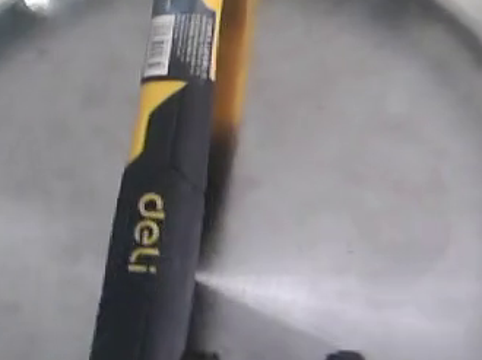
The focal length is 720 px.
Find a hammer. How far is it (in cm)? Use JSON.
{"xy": [146, 299], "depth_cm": 22.9}
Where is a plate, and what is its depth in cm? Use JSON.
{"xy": [393, 222], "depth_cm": 25.3}
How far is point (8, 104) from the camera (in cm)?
29.4
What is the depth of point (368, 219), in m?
0.255
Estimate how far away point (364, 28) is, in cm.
27.1
